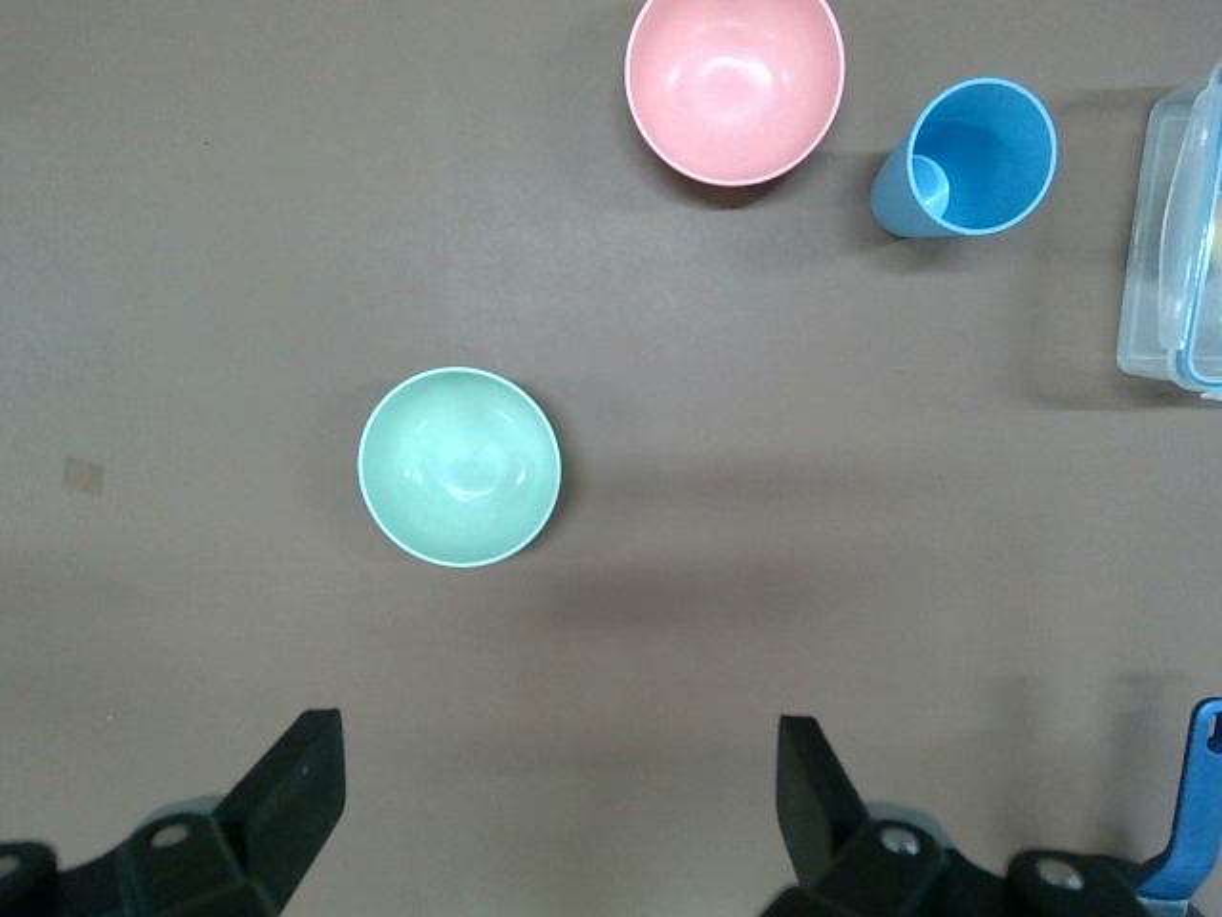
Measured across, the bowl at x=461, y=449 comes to 13.8 cm.
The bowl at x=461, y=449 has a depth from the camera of 53.2 cm.
